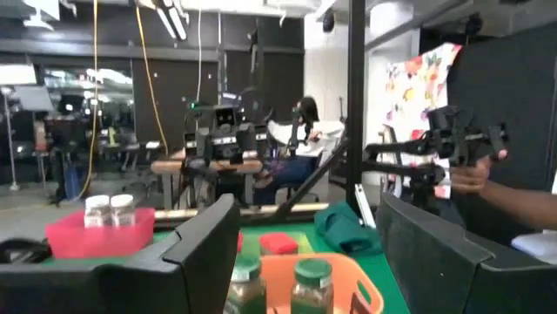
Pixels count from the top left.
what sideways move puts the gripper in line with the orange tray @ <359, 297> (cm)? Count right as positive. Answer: 5.5
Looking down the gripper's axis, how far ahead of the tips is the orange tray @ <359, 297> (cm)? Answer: 8.6
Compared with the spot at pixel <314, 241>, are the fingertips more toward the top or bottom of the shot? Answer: top
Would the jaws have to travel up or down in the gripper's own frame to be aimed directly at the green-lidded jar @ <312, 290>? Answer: down
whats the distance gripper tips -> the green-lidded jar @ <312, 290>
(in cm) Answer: 26.6
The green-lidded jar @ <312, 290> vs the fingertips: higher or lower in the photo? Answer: lower
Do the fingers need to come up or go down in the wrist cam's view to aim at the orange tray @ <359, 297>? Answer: down
